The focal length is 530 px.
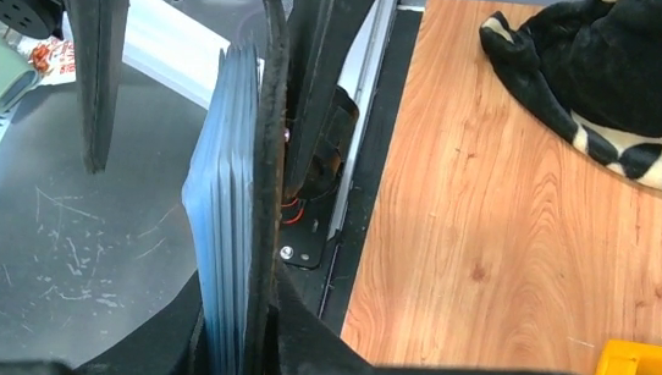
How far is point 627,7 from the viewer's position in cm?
49.7

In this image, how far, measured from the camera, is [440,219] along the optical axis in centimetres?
56.2

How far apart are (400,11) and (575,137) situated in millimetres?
275

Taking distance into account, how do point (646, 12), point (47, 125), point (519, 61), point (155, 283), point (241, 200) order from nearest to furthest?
1. point (241, 200)
2. point (646, 12)
3. point (155, 283)
4. point (519, 61)
5. point (47, 125)

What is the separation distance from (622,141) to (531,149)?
0.082 m

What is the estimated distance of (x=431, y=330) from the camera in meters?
0.515

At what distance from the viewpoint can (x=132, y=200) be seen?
59.7 centimetres

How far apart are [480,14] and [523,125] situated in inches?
6.36

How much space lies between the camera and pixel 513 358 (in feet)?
1.639

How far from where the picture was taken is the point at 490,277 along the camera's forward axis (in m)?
0.532

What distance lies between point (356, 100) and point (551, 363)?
0.341 m

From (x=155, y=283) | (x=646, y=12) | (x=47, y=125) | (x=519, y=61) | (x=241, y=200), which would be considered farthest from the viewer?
(x=47, y=125)

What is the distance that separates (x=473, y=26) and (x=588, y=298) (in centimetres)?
33.8

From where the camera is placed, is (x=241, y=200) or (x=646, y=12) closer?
(x=241, y=200)

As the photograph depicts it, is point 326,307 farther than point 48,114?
No

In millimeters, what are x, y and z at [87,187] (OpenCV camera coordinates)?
(-297, 0, 610)

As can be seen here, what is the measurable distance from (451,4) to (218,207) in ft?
2.163

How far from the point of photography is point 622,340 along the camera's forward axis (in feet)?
1.517

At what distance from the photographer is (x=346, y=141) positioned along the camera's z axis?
0.482m

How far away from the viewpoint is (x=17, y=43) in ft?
2.349

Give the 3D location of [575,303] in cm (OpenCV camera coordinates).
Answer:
(22.7, 10.9, 51.6)

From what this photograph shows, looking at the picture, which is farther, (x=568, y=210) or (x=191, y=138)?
(x=191, y=138)

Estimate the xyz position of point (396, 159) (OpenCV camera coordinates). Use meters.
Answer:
(0.070, -0.031, 0.595)
